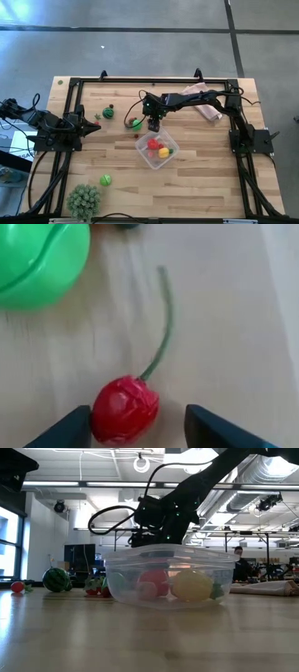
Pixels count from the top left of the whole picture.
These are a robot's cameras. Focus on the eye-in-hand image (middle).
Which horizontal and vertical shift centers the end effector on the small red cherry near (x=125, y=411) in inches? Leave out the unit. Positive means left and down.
(0.3, -0.4)
